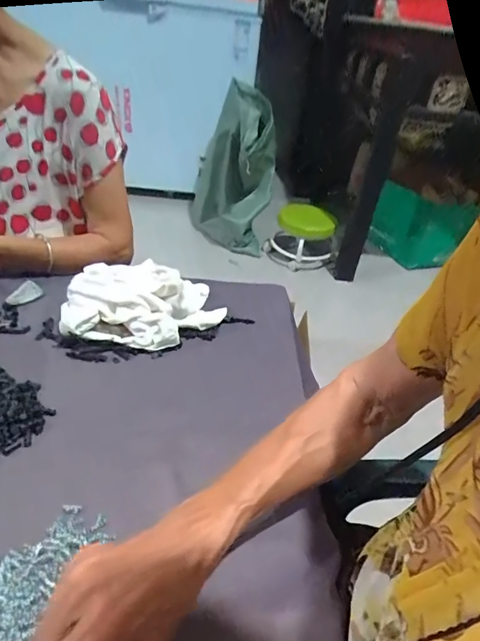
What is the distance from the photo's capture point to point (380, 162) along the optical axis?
1.829m

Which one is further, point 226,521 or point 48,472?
point 48,472

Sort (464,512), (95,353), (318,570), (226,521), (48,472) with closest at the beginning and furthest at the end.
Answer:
1. (464,512)
2. (226,521)
3. (318,570)
4. (48,472)
5. (95,353)

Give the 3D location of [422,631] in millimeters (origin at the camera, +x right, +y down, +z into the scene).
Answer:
(107, 181, 249)

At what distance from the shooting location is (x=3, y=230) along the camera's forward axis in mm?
672

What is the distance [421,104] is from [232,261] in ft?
3.168

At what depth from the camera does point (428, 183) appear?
5.888 feet

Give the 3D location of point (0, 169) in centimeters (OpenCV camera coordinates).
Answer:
(-34.1, -21.5, 60.5)

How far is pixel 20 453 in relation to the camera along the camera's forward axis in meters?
0.411

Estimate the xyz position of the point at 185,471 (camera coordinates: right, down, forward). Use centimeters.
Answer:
(-5.6, 15.4, 43.5)

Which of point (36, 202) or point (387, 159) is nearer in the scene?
point (36, 202)

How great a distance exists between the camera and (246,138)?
5.513 feet

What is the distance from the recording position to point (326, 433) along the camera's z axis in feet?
1.182

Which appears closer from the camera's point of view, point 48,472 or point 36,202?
point 48,472

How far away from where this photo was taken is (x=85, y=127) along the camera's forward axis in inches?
24.90

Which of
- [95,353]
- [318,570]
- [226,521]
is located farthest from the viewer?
[95,353]

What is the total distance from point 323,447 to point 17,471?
0.920 ft

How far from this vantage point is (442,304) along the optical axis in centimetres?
29.4

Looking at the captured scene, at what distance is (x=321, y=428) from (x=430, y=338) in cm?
11.8

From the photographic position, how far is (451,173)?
5.856 feet

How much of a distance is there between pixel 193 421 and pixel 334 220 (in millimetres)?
1576

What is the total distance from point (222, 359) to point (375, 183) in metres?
1.609

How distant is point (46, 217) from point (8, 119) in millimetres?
151
